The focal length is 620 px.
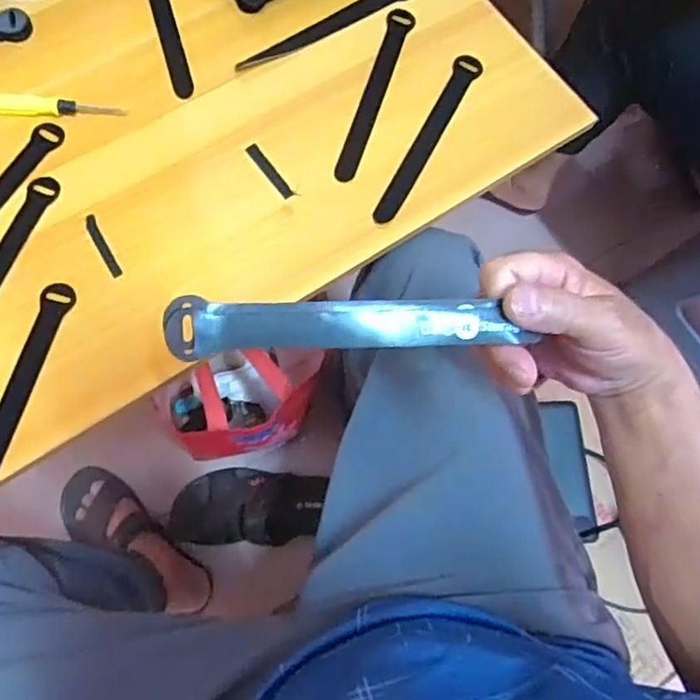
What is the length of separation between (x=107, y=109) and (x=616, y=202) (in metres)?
0.894

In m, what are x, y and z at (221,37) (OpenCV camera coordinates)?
(-0.121, -0.295, 0.563)

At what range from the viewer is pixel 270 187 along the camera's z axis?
526 millimetres

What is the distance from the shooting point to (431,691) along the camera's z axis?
35.6 cm

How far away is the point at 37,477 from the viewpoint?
86.2 cm

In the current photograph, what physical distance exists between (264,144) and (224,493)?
1.780 ft

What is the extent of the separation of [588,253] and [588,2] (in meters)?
0.490

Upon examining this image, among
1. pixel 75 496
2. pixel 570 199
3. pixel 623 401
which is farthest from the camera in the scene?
pixel 570 199

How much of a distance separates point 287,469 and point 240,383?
0.146 meters

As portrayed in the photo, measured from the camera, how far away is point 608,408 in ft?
1.331

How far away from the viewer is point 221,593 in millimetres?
917

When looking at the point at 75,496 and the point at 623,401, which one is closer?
the point at 623,401

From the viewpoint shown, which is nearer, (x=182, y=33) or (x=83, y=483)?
(x=182, y=33)

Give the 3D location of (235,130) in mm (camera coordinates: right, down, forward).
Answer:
(-102, -195, 538)

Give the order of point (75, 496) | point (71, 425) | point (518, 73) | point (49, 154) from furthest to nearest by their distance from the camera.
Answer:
1. point (75, 496)
2. point (518, 73)
3. point (49, 154)
4. point (71, 425)

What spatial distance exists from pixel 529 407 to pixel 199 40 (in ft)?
1.469

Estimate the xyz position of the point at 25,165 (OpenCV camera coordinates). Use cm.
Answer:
(-27.9, -15.8, 50.6)

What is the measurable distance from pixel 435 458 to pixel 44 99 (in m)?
0.463

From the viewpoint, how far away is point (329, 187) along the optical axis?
1.739 feet

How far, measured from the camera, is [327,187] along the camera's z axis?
1.741 feet

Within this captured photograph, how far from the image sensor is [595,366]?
0.362m

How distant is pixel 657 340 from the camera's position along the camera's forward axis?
36.8 cm

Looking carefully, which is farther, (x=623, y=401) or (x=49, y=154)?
(x=49, y=154)
